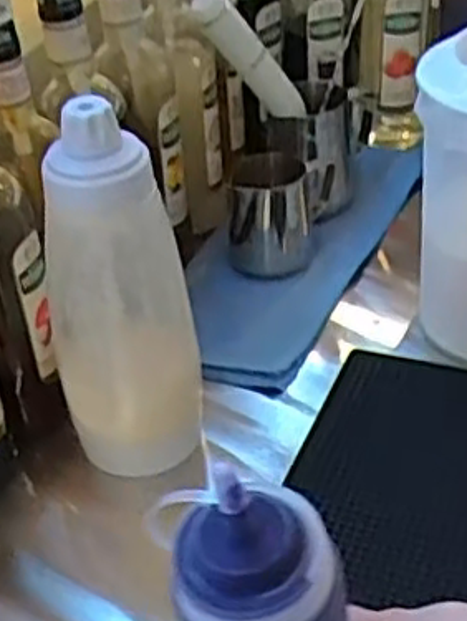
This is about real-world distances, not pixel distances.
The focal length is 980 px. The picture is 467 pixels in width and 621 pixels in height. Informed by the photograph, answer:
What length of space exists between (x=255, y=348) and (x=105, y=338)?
178 millimetres

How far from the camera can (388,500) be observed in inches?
31.32

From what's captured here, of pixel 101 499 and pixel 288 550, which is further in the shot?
pixel 101 499

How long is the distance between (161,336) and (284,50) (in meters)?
0.469

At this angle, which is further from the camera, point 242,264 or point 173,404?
point 242,264

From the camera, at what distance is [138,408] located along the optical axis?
69.1 cm

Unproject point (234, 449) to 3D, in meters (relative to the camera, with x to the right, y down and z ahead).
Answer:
(0.001, 0.168, 1.173)

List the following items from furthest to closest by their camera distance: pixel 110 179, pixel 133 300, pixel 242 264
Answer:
pixel 242 264, pixel 133 300, pixel 110 179

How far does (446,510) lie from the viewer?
2.578ft

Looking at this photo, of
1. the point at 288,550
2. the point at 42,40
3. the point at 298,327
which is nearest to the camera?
the point at 288,550

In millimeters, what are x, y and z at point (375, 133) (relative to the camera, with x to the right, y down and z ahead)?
(154, -192, 1102)

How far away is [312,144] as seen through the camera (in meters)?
0.958

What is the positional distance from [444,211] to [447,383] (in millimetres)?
134

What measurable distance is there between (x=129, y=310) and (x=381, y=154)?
0.466 m

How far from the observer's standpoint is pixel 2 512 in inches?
29.30

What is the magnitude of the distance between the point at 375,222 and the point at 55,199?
45.2 centimetres

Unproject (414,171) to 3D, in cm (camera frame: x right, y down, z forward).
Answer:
(17.9, -13.6, 99.3)

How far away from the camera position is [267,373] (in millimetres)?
797

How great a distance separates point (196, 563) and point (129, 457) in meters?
0.377

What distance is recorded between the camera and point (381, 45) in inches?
39.77

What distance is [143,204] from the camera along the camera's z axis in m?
0.621

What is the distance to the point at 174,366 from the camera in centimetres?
68.0

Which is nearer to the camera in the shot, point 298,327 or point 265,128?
point 298,327
